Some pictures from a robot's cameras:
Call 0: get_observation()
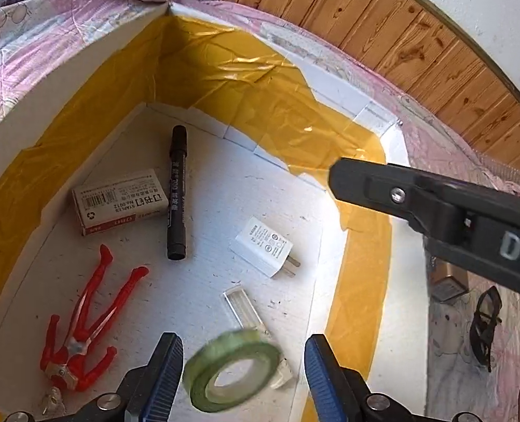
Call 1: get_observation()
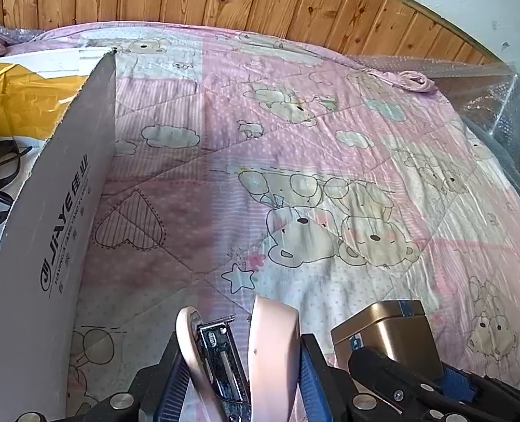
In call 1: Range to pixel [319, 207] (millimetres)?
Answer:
342 mm from the camera.
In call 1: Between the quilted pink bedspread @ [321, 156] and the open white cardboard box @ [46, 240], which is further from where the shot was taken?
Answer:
I think the quilted pink bedspread.
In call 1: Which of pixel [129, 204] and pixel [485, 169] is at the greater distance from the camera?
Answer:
It's pixel [485, 169].
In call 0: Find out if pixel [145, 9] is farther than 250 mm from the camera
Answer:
yes
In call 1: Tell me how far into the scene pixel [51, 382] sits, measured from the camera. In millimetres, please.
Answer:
135 mm, roughly.
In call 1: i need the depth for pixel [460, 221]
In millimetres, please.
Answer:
It's roughly 414 mm from the lens.
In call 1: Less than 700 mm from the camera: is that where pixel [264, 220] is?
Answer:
yes
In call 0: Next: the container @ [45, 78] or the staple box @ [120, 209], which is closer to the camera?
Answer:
The container is closer to the camera.
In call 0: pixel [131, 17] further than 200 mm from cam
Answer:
yes
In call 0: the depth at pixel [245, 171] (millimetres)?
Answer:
Around 315 mm.
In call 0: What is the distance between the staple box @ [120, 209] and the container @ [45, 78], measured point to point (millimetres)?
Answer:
117 mm or so.
